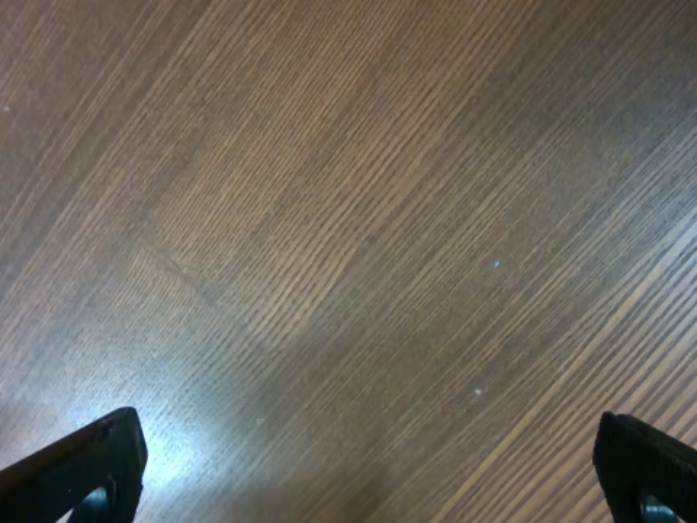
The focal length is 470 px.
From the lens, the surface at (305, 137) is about 9.7 in away.
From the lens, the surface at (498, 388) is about 9.4 in away.
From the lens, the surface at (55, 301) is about 11.0 in away.
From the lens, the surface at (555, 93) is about 8.7 in away.
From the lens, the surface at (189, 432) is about 10.7 in away.
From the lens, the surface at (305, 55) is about 9.5 in away.
